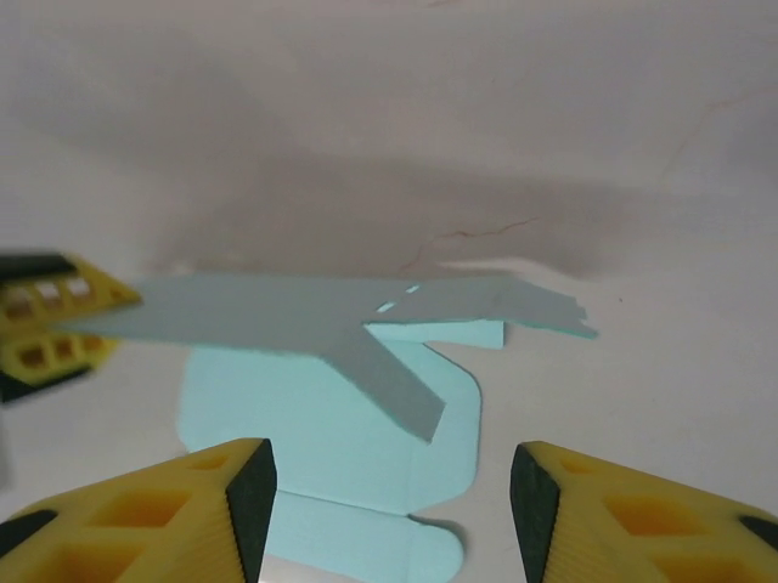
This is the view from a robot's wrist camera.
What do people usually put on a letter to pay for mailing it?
A postage stamp

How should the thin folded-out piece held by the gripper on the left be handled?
Gently, without bending it

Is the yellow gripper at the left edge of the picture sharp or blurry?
Blurry

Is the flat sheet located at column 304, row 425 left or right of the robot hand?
For the flat sheet located at column 304, row 425, it's left.

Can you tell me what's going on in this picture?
A yellow and black gripper on the left holds a thin, flat grey-blue piece above light blue flat pieces on a pale surface, with another gripper's yellow fingers in the foreground.

